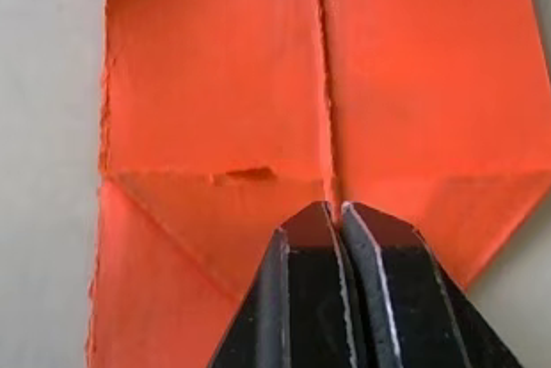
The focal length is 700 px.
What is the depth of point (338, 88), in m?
0.12
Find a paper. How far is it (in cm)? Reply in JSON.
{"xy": [340, 48], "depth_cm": 11.9}
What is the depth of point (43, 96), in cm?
11.6
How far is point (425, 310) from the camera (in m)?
0.07
